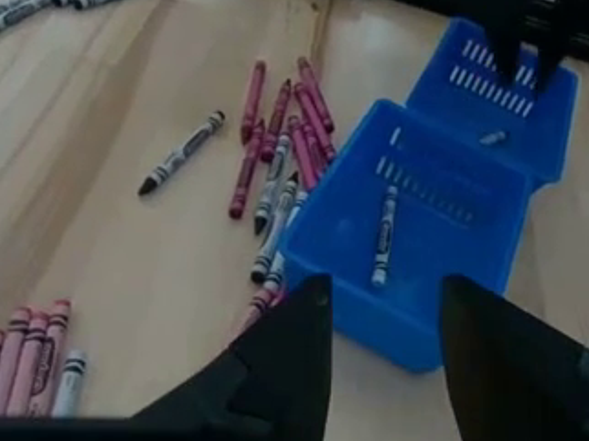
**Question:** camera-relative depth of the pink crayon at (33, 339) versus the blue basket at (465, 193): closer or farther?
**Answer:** Closer.

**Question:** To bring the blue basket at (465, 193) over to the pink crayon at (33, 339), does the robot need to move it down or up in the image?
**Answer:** Down.

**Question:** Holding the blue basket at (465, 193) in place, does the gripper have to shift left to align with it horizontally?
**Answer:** No.

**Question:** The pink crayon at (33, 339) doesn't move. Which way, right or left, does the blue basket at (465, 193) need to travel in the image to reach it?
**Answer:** Left.

